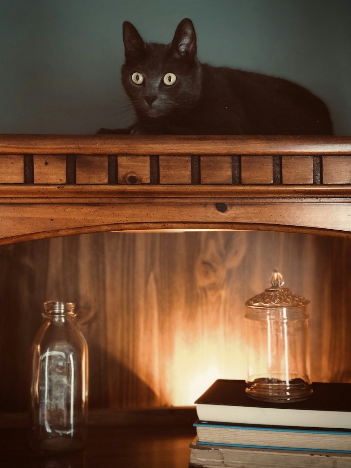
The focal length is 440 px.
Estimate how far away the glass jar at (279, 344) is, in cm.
92.4
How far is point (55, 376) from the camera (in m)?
0.83
